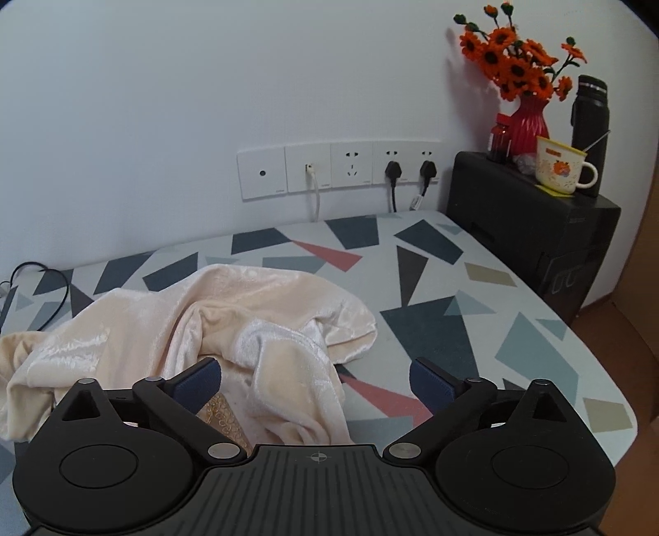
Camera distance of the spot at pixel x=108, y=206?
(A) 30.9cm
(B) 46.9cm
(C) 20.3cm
(B)
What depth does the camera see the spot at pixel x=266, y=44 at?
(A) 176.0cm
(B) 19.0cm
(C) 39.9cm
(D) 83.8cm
(C)
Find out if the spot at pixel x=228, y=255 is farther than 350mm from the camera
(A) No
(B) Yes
(B)
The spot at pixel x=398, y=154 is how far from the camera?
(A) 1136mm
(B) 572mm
(B)
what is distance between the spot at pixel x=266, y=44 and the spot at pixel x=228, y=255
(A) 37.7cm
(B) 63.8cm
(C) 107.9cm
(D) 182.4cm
(A)
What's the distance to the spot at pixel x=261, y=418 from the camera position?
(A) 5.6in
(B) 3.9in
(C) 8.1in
(C)
